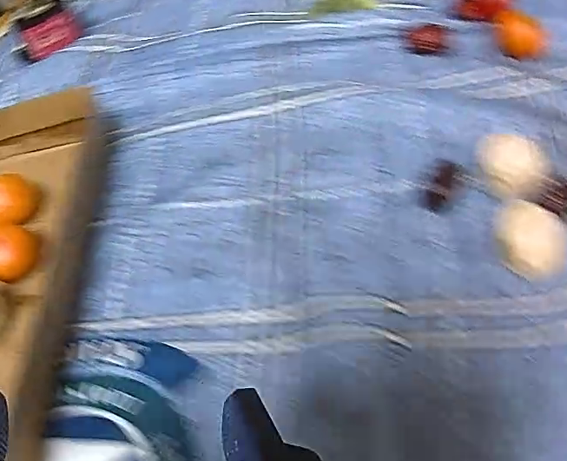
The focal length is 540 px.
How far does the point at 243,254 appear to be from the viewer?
0.247 metres

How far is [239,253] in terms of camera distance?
24.8 centimetres

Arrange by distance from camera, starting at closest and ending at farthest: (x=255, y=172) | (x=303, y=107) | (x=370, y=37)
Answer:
(x=255, y=172) → (x=303, y=107) → (x=370, y=37)

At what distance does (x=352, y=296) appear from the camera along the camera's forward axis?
0.725 feet

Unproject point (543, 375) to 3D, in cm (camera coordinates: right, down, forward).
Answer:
(10.4, 5.1, 18.2)

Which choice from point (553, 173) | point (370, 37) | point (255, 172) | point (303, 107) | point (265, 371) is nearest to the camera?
point (265, 371)

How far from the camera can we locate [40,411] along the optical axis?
19.5 cm

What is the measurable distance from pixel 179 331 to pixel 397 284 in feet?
0.314

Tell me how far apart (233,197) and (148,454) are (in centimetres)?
13.7

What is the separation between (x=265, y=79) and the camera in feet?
1.118

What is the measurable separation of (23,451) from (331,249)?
156mm

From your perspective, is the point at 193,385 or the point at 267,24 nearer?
the point at 193,385

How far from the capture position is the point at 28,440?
0.182 metres

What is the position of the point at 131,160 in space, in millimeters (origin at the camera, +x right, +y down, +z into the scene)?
(-92, -44, 315)

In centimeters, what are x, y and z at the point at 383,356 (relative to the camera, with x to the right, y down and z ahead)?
(4.0, 4.7, 20.0)

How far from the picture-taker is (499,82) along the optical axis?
29.5 centimetres

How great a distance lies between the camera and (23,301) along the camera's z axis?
0.249 meters

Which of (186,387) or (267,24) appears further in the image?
(267,24)

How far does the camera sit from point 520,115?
27.3 centimetres

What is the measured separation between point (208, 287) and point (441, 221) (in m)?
0.111

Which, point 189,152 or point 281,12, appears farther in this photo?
point 281,12

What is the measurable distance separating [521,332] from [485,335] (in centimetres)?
1.5

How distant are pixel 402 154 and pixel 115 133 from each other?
0.188 m
